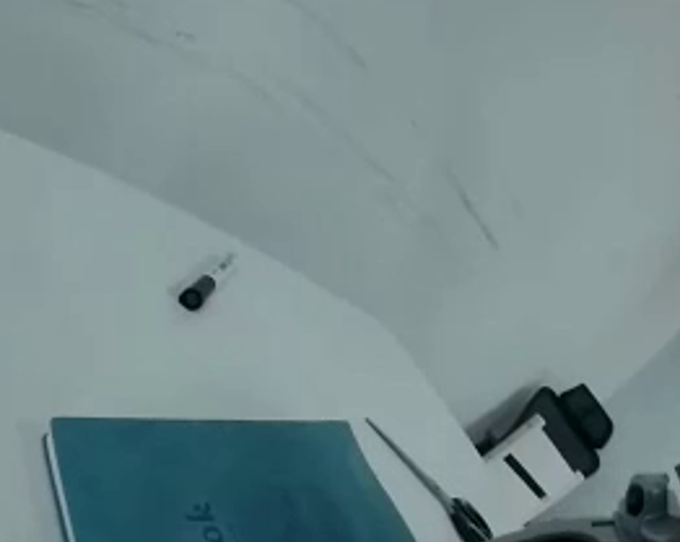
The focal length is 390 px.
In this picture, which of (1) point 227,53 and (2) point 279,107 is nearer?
(1) point 227,53

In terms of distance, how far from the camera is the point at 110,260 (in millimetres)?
234

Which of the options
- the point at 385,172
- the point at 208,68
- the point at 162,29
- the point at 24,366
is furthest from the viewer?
the point at 385,172

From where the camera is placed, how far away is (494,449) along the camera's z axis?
1.007m

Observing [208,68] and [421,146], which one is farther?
[421,146]

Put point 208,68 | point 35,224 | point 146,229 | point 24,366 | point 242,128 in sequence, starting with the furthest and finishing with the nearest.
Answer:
point 242,128
point 208,68
point 146,229
point 35,224
point 24,366

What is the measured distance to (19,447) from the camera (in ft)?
0.297

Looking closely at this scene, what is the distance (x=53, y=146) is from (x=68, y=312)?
43.9 centimetres

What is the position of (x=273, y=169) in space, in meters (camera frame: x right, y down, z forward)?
(-0.106, -0.176, 0.692)

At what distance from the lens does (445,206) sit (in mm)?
974

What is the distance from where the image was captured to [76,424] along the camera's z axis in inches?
4.31

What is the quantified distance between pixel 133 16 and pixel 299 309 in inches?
17.32

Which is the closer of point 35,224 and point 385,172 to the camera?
point 35,224

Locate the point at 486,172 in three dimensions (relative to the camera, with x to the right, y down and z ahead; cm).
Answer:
(34.2, -23.0, 98.4)

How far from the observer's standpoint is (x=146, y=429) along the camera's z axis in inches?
4.97

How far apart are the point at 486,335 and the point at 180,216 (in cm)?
130.2

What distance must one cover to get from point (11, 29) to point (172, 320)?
0.469 metres

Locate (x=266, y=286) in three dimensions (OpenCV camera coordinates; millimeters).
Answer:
(-76, 15, 420)

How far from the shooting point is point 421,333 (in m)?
1.243

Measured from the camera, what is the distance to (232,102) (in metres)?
0.592

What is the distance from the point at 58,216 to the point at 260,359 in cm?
18.1

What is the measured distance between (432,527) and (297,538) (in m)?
0.191

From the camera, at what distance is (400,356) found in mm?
671
